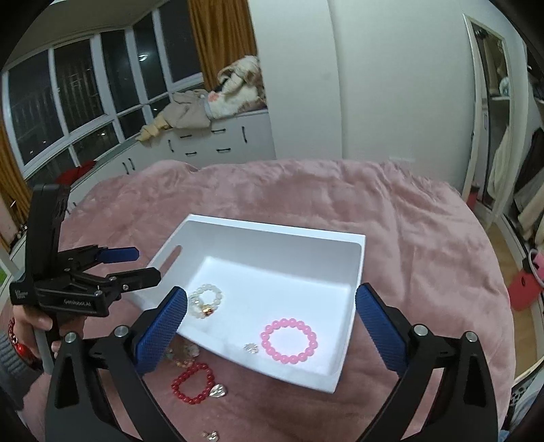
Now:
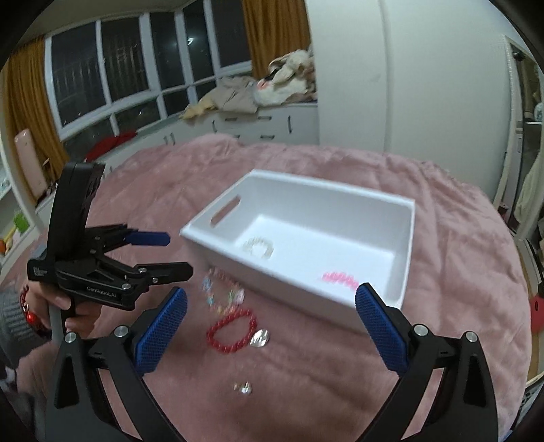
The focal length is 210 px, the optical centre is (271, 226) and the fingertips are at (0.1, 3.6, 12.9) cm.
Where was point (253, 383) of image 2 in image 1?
[219, 432]
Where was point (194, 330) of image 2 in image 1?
[161, 384]
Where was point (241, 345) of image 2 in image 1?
[203, 397]
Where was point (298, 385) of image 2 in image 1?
[258, 432]
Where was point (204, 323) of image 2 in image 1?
[169, 376]
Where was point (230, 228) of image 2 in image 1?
[177, 278]
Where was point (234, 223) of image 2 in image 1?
[181, 271]
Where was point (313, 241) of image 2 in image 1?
[261, 284]
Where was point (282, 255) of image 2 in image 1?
[231, 304]
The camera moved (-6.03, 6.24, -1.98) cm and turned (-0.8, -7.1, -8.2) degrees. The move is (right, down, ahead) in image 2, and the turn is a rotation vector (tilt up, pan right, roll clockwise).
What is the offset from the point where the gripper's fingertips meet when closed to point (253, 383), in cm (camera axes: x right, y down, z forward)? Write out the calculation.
In image 1: (219, 432)
Lens distortion: too large to triangulate
Estimated depth ≈ 19.2 cm
Right of the camera ≈ -2.2 cm
Down from the camera ≈ 18.3 cm
From the fingertips = (right, down, depth) − fingertips = (-2.2, 18.3, 19.2) − (0.1, 3.6, 12.9) = (-2.3, 14.7, 6.3) cm
Between the fingers? no
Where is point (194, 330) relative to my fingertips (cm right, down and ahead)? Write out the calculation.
In image 1: (161, 384)
Lens distortion: too large to triangulate
Estimated depth ≈ 25.6 cm
Right of the camera ≈ -10.9 cm
Down from the camera ≈ 14.8 cm
From the fingertips = (right, down, depth) − fingertips = (-10.9, 14.8, 25.6) − (0.1, 3.6, 12.9) = (-11.0, 11.2, 12.7) cm
Between the fingers? no
